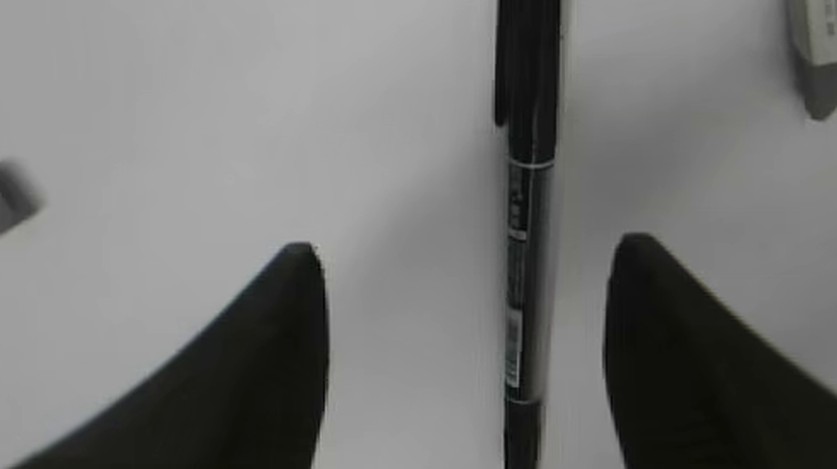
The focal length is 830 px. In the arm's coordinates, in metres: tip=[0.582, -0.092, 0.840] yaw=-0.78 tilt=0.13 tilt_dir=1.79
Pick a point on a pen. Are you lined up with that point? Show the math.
Pen: pixel (528, 29)
Spot straight below the gripper: (495, 141)
Offset right in the image ≈ 0.007 m
Offset up in the image ≈ 0.026 m
Image right, in the arm's axes = (cos(yaw), sin(yaw)) = (cos(-0.78), sin(-0.78)) = (0.711, -0.703)
Image up, in the arm's axes = (-sin(yaw), cos(yaw)) = (0.703, 0.711)
Move = offset right · image right + offset up · image up = 0.007 · (0.711, -0.703) + 0.026 · (0.703, 0.711) = (0.023, 0.014) m
Goal = tip + move = (0.582, -0.092) + (0.023, 0.014) = (0.605, -0.078) m
Length of the move = √(0.023² + 0.014²) = 0.027 m
Lined up (within 0.02 m)? 0.027 ≥ 0.02, so no
